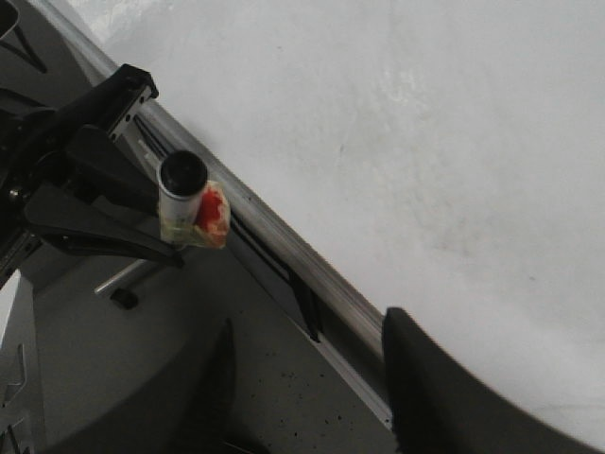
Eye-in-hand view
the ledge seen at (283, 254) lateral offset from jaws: left: 1.3 cm
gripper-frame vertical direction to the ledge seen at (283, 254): down
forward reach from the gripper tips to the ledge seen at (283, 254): 17.3 cm
